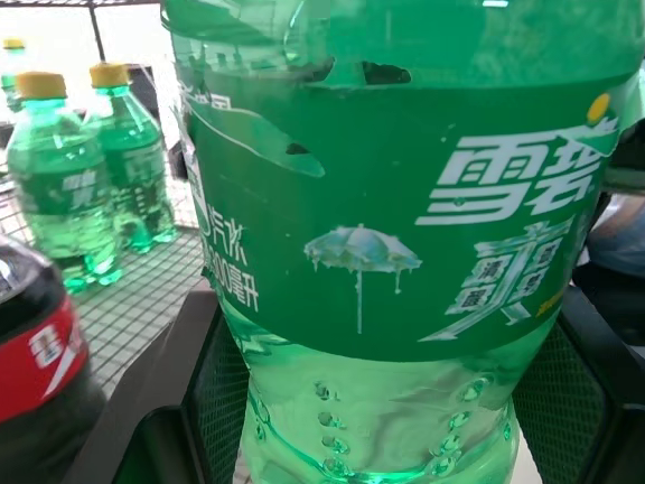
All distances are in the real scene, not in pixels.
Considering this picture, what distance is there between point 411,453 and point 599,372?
0.099 feet

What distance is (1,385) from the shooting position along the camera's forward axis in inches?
6.72

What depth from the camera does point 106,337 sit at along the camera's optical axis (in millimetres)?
316

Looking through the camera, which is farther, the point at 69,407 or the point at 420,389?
the point at 69,407

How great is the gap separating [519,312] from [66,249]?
1.117ft

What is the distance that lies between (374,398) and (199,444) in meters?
0.026

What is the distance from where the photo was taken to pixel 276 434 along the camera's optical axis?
76 mm

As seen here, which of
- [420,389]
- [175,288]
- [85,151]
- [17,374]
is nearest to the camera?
[420,389]

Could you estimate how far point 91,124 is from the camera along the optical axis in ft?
1.174

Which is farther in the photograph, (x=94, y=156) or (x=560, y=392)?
(x=94, y=156)

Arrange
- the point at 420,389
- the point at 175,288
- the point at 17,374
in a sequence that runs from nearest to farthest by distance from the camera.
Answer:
the point at 420,389 < the point at 17,374 < the point at 175,288

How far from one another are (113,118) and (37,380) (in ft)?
0.812

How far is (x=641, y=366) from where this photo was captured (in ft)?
0.200

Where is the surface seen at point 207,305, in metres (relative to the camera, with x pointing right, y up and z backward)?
(-0.020, -0.011, -0.076)

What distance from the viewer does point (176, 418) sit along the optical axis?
0.059 m

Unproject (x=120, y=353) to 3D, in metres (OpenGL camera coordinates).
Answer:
(-0.138, -0.076, -0.303)

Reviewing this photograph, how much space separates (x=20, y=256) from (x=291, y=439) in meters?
0.162

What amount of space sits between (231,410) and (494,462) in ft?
0.157

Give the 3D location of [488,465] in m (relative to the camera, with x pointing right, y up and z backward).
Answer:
(0.030, -0.040, -0.079)

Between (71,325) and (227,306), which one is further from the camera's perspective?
(71,325)

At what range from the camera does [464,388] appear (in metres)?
0.063

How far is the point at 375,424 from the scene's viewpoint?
66 mm

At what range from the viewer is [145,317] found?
0.336 meters
